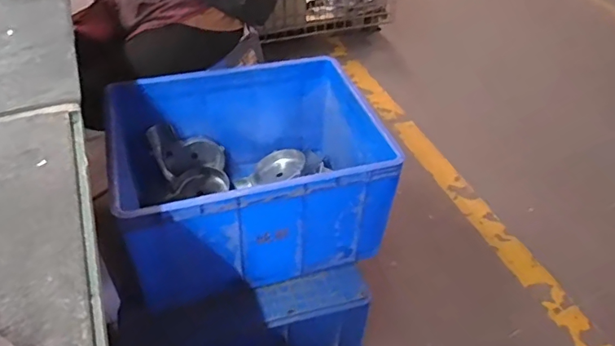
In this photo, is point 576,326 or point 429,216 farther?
point 429,216

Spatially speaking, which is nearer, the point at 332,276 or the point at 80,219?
the point at 80,219

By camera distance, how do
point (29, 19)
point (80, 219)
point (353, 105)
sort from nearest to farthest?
point (80, 219), point (29, 19), point (353, 105)

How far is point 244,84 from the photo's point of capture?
118.1cm

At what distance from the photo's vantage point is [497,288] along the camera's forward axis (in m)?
1.517

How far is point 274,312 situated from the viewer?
101.9 cm

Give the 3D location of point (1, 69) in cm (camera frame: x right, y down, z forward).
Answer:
(-48.7, -16.4, 78.1)

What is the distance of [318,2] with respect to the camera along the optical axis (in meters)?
2.288

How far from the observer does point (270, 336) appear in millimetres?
1100

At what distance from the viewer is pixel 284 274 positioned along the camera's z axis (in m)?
1.055

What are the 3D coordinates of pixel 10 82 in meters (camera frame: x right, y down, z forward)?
(-0.458, -0.139, 0.756)

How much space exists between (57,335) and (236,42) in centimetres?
105.6

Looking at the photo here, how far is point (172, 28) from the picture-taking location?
128.8 centimetres

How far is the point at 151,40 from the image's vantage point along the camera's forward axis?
4.207 feet

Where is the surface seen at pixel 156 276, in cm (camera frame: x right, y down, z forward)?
(-27.8, 19.0, 90.8)

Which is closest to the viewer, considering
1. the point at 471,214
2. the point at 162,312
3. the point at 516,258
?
the point at 162,312

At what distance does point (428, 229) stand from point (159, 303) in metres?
1.002

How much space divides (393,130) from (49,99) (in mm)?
1421

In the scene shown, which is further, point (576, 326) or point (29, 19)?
point (576, 326)

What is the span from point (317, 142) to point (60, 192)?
846mm

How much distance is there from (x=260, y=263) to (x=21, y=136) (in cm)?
50.6

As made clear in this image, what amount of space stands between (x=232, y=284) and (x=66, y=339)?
22.50 inches

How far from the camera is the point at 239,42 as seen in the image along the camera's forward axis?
4.607 ft
